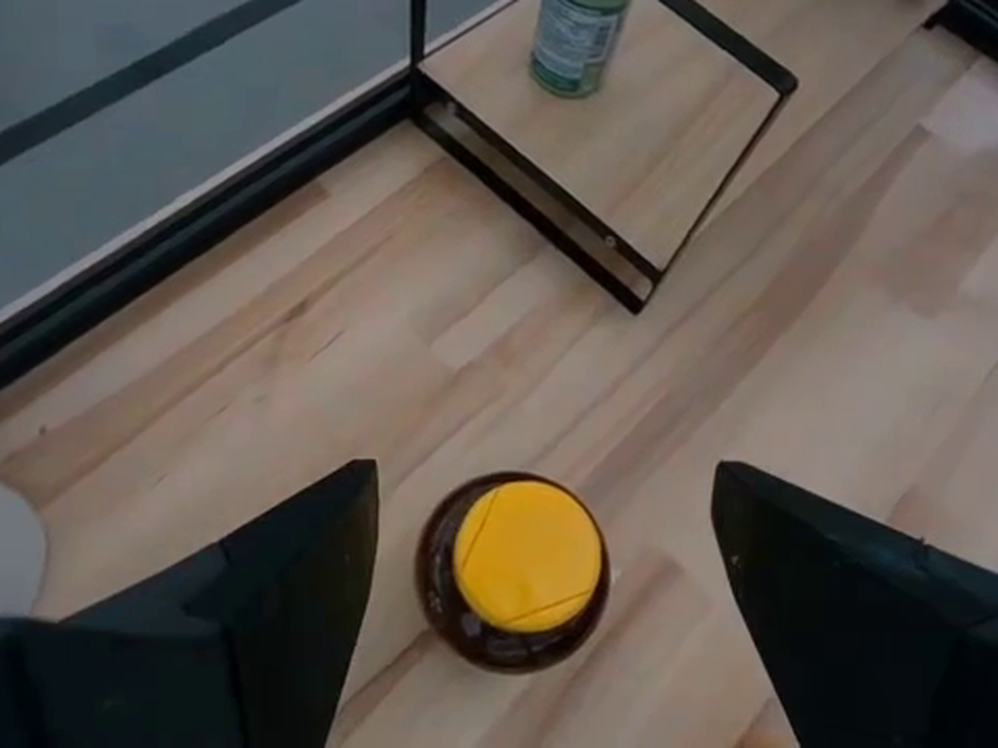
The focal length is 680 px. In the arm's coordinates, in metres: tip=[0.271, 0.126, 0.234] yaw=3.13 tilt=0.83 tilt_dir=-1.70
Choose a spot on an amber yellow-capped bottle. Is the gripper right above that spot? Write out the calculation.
Amber yellow-capped bottle: at (512, 576)
Spot straight below the gripper: (483, 604)
Gap right in the image ≈ 0.009 m
Gap up in the image ≈ 0.008 m
Image right, in the arm's axes = (cos(yaw), sin(yaw)) = (cos(3.13), sin(3.13)) = (-1.000, 0.012)
Image up, in the arm's axes = (-sin(yaw), cos(yaw)) = (-0.012, -1.000)
Move = gap right · image right + gap up · image up = 0.009 · (-1.000, 0.012) + 0.008 · (-0.012, -1.000) = (-0.009, -0.008) m
Target = tip + move = (0.271, 0.126) + (-0.009, -0.008) = (0.262, 0.118) m
Distance to move = √((-0.009)² + (-0.008)²) = 0.012 m
Lined up (within 0.02 m)? 0.012 < 0.02, so yes
